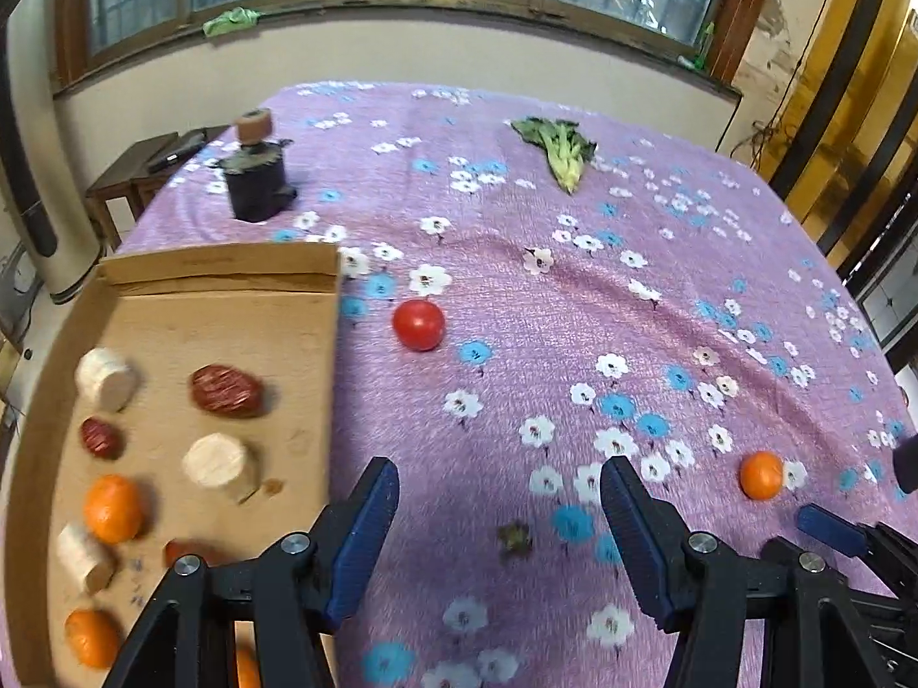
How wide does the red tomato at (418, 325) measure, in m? It's about 0.032 meters across.
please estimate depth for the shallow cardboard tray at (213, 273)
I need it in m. Its depth is about 0.216 meters.
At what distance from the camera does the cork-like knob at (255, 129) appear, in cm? About 23.7 centimeters.
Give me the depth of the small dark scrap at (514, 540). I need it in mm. I'd estimate 183 millimeters.
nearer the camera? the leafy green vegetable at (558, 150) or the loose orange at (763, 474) The loose orange, I think.
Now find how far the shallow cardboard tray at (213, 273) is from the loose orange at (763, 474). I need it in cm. About 38.5 centimeters.
